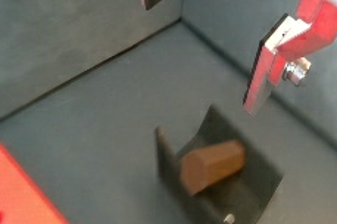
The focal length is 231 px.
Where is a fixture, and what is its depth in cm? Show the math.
Location: (223, 188)
Opposite edges: (182, 204), (257, 148)
Size in the image = √((257 - 182)² + (204 - 148)²) = 94 px
True size ≈ 11.0 cm
Distance = focal length × true size / size in the image = 231 × 11.0 / 94 = 27.0 cm
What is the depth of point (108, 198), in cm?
29.2
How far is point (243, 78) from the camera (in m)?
0.432
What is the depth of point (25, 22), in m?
0.369
